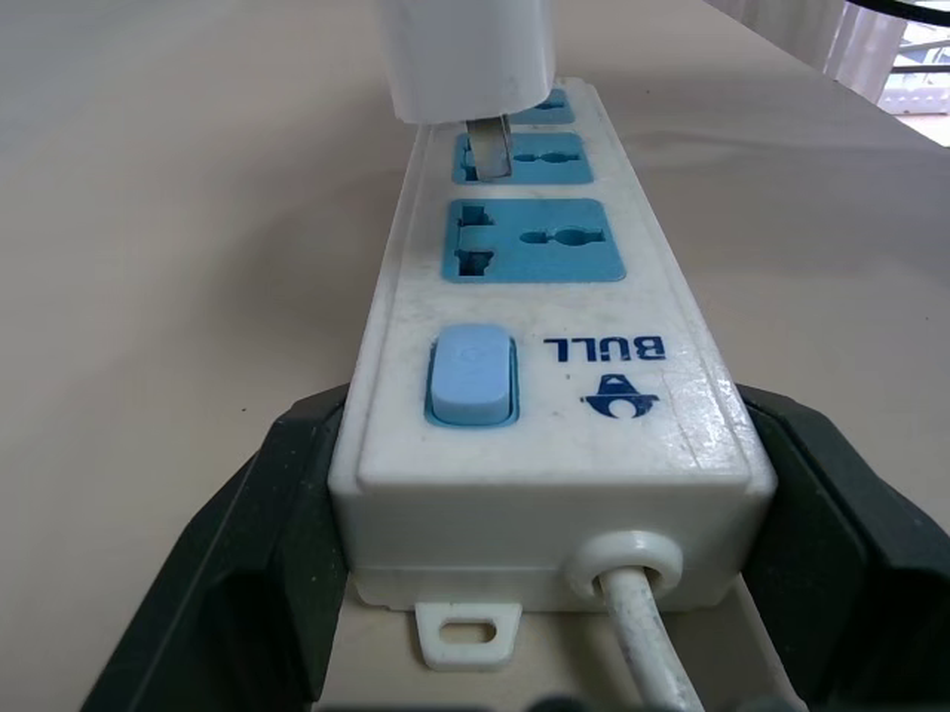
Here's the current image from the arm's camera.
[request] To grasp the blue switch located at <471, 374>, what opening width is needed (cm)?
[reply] 1.2cm.
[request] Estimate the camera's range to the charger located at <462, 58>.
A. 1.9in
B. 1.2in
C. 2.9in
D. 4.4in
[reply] C. 2.9in
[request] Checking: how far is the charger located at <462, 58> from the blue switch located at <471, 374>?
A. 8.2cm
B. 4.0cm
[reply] B. 4.0cm
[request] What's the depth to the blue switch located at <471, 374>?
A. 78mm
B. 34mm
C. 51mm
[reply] A. 78mm
